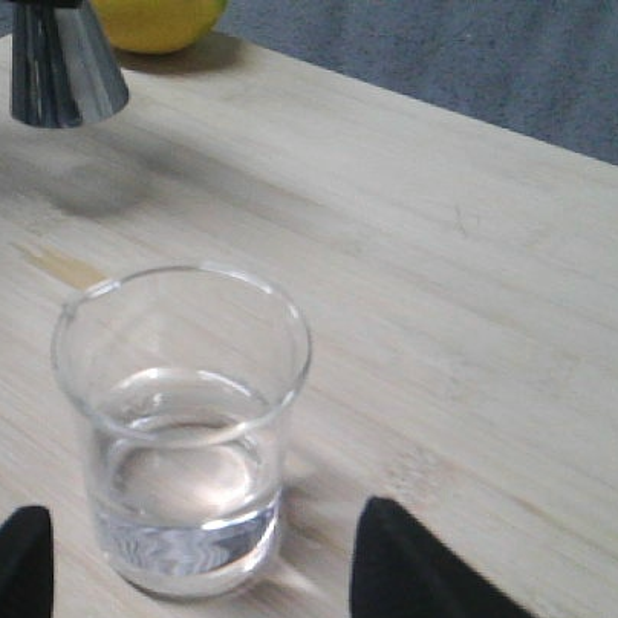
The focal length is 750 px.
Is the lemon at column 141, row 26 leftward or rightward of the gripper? left
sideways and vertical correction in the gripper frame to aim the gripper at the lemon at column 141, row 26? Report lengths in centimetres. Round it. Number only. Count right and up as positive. -3, 9
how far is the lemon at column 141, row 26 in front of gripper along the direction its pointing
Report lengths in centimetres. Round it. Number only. 27
